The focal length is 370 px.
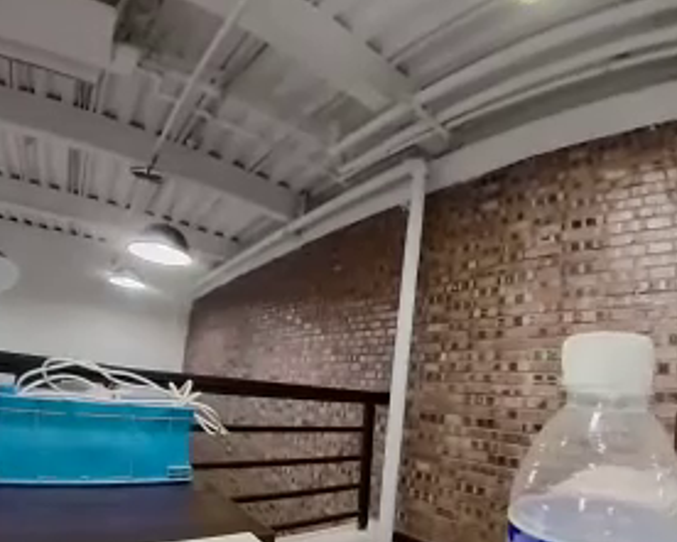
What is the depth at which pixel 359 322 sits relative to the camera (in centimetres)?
257.7

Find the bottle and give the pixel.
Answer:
[602,484]

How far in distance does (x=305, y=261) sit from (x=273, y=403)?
128.6 cm

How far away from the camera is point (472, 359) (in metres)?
1.79

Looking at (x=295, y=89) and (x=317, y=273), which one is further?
(x=317, y=273)

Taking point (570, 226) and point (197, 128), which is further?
point (197, 128)

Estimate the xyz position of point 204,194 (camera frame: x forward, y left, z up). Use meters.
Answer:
(3.939, 1.373, 0.813)

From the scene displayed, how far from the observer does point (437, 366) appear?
6.360ft

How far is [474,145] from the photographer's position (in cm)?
226.4

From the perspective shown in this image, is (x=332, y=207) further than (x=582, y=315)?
Yes

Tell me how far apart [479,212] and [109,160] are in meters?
3.31

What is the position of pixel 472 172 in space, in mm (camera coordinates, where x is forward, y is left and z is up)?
(2208, -783, 620)

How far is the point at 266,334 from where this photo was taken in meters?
3.58

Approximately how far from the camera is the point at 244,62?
92.35 inches

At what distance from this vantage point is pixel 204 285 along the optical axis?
5049mm

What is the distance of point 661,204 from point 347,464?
2200 millimetres

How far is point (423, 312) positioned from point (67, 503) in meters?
1.96

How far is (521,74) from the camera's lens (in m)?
1.68
